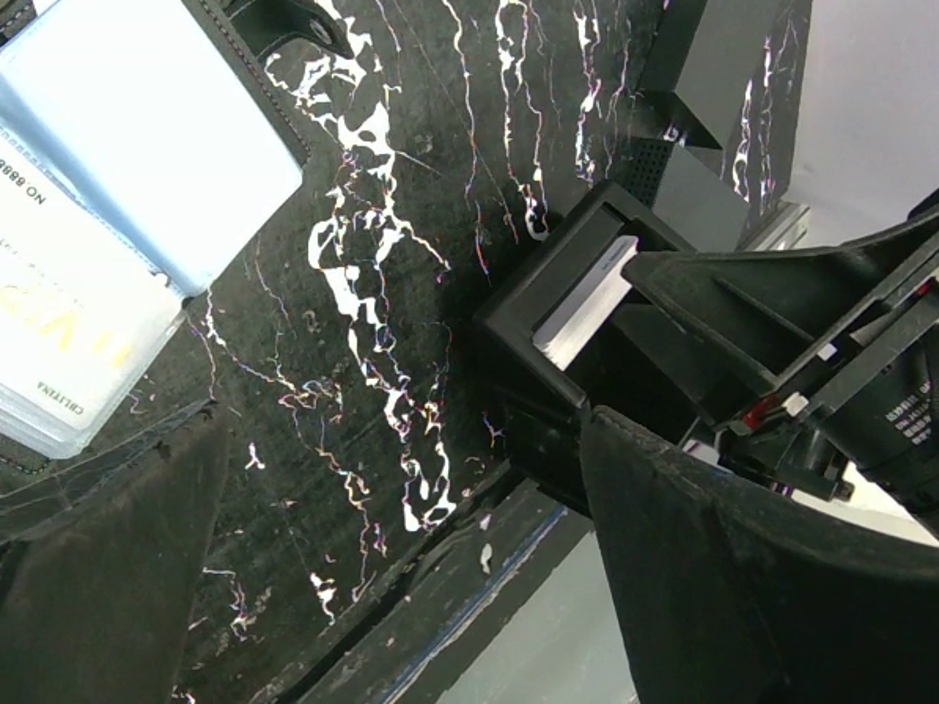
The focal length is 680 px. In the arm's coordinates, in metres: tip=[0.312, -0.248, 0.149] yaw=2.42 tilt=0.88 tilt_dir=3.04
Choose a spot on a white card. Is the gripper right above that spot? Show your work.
White card: at (47, 310)
Going straight down, the gripper lands at: (156, 284)
Gap right in the image ≈ -0.035 m
Gap up in the image ≈ 0.001 m
Image right, in the arm's axes = (cos(yaw), sin(yaw)) = (cos(2.42), sin(2.42)) = (-0.751, 0.661)
Image up, in the arm's axes = (-sin(yaw), cos(yaw)) = (-0.661, -0.751)
Move = gap right × image right + gap up × image up = -0.035 × (-0.751, 0.661) + 0.001 × (-0.661, -0.751) = (0.026, -0.024) m
Goal = tip + move = (0.312, -0.248) + (0.026, -0.024) = (0.338, -0.272) m
Length of the move = √(0.026² + (-0.024)²) = 0.035 m
Lined up (within 0.02 m)? 0.035 ≥ 0.02, so no
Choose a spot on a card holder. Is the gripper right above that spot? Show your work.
Card holder: at (0, 244)
Going straight down, the gripper lands at: (156, 284)
Gap right in the image ≈ -0.043 m
Gap up in the image ≈ 0.023 m
Image right, in the arm's axes = (cos(yaw), sin(yaw)) = (cos(2.42), sin(2.42)) = (-0.751, 0.661)
Image up, in the arm's axes = (-sin(yaw), cos(yaw)) = (-0.661, -0.751)
Move = gap right × image right + gap up × image up = -0.043 × (-0.751, 0.661) + 0.023 × (-0.661, -0.751) = (0.017, -0.046) m
Goal = tip + move = (0.312, -0.248) + (0.017, -0.046) = (0.329, -0.294) m
Length of the move = √(0.017² + (-0.046)²) = 0.049 m
Lined up (within 0.02 m)? 0.049 ≥ 0.02, so no
